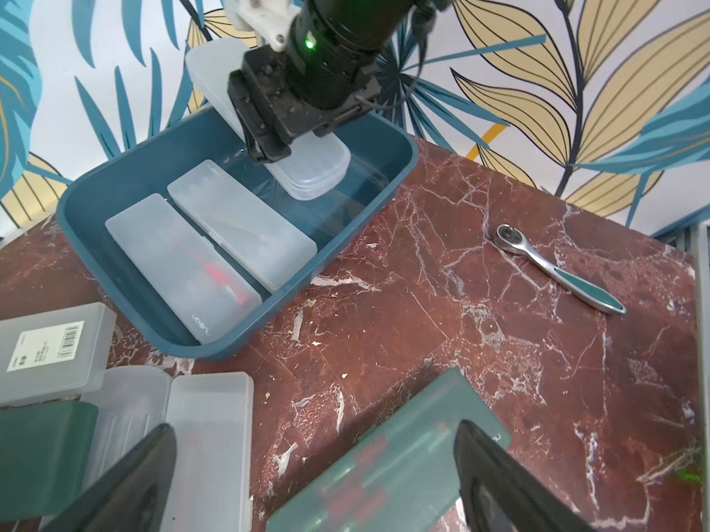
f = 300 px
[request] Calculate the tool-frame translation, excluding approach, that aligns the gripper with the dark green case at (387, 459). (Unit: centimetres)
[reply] 5.8 centimetres to the right and 14.9 centimetres down
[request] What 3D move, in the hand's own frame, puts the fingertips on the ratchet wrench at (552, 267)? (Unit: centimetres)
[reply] 28.4 centimetres to the right, 7.5 centimetres down and 25.3 centimetres forward
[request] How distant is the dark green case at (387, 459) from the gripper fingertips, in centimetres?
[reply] Approx. 18.1 centimetres
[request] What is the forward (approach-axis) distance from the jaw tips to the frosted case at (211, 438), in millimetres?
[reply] Approx. 96 millimetres
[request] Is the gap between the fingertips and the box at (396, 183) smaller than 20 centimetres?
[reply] No
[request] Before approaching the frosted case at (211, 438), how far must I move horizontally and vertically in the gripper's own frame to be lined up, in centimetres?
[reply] 8.4 centimetres to the left and 14.2 centimetres down
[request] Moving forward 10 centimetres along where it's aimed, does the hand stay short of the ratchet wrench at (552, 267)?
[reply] Yes
